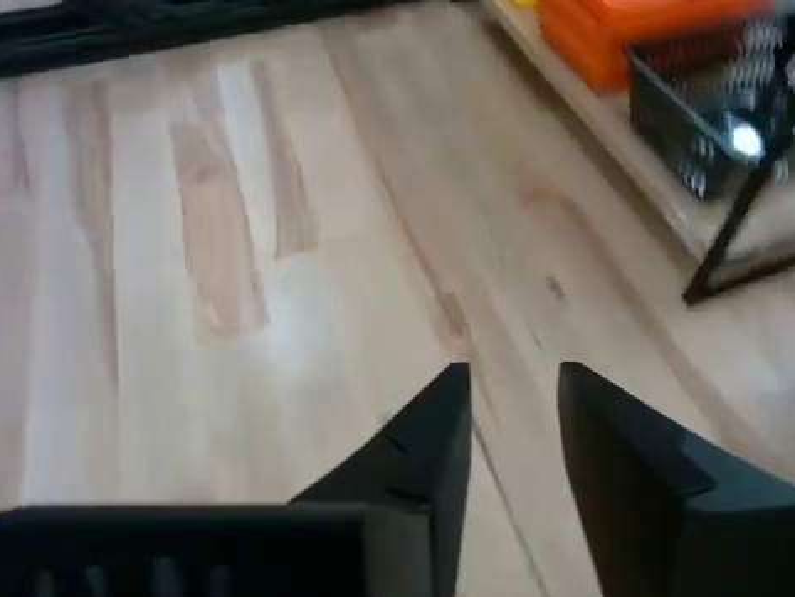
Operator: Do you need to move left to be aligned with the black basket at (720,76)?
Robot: no
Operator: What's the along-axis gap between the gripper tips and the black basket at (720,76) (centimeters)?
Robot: About 30.3 cm.
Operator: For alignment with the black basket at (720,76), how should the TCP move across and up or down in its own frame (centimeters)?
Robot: Right by 15.8 cm, up by 7.0 cm.
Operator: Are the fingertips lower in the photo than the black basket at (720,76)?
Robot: Yes.
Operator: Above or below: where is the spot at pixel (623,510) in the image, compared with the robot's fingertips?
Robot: Below.
